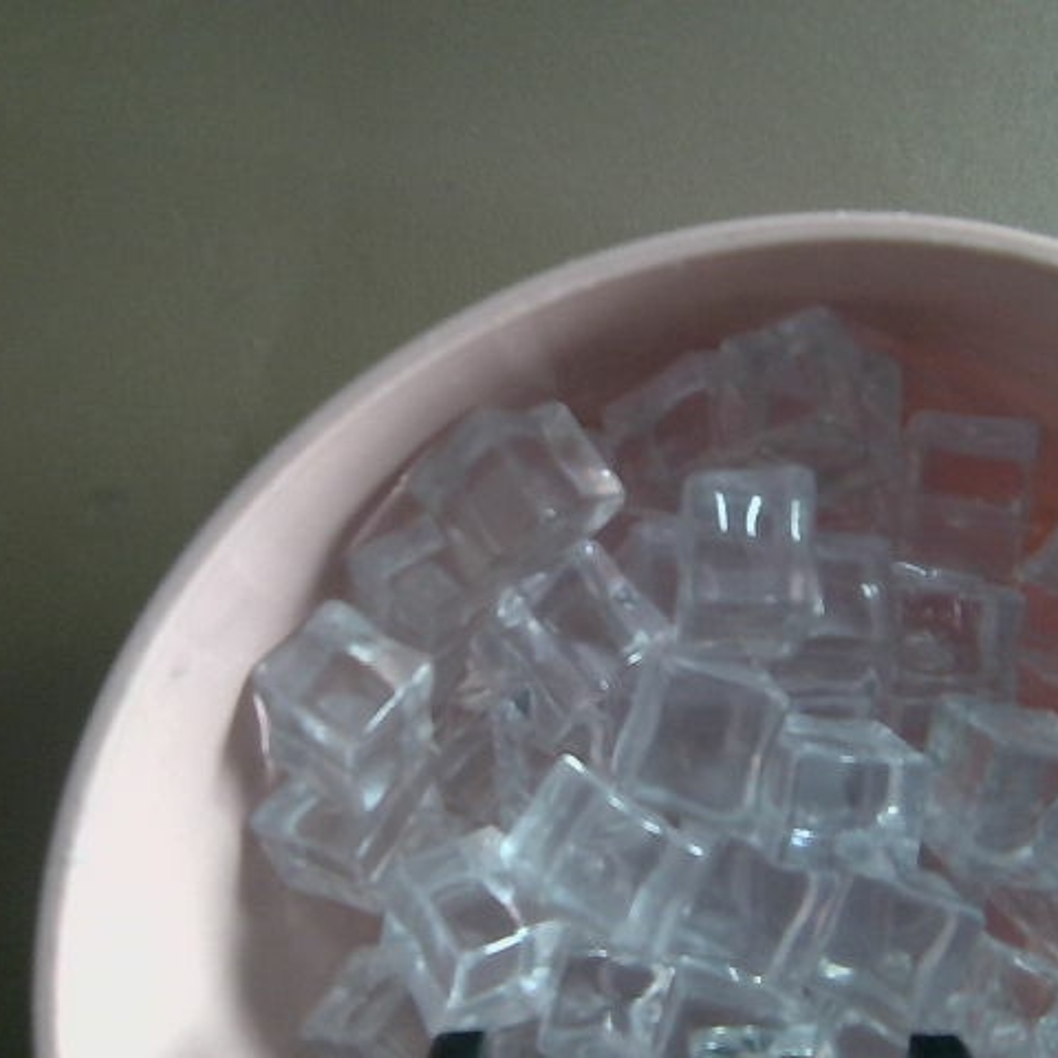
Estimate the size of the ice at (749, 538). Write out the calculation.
Real span ≈ 3.0 cm
Edge pixels: (749, 470), (749, 653)
Apparent span = 653 - 470 = 183 px
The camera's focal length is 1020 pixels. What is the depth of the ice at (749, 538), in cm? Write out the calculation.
Depth = focal length * real span / apparent span = 1020 * 3.0 / 183 = 16.7 cm
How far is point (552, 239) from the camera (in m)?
0.219
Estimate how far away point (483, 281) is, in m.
0.219
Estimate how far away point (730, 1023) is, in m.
0.166
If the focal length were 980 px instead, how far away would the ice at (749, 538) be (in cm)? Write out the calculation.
Depth = focal length * real span / apparent span = 980 * 3.0 / 183 = 16.1 cm
